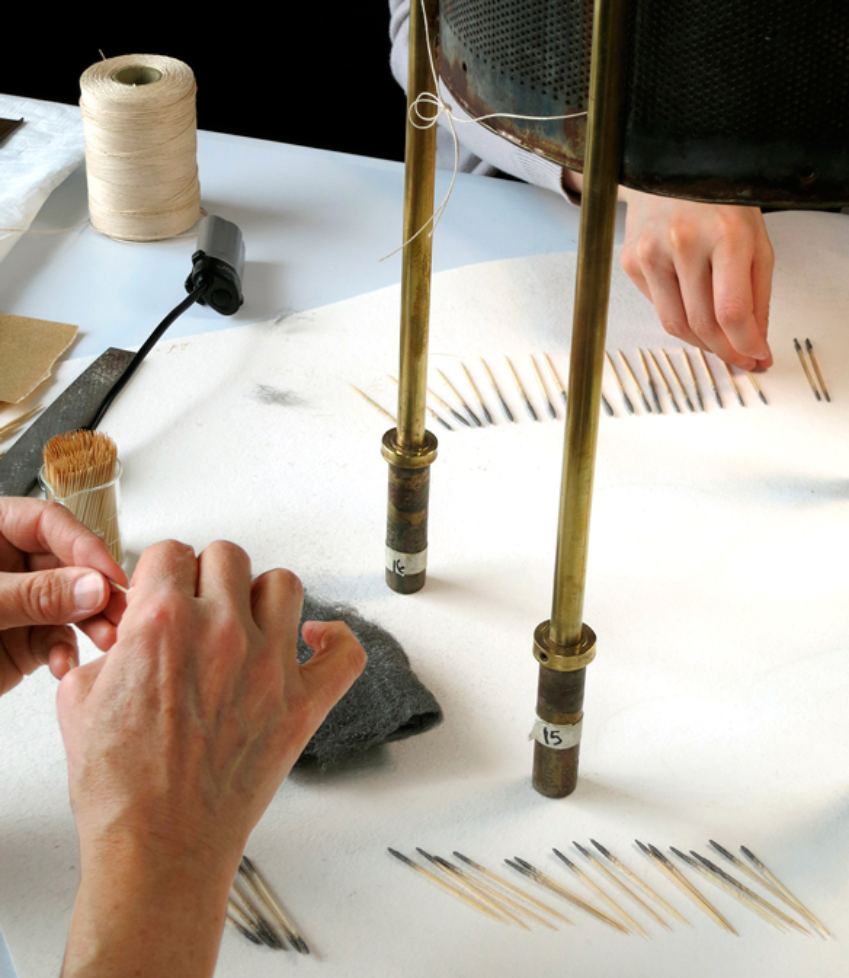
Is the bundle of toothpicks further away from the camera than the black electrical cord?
no
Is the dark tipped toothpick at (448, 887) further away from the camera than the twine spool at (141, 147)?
no
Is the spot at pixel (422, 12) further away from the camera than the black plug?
no
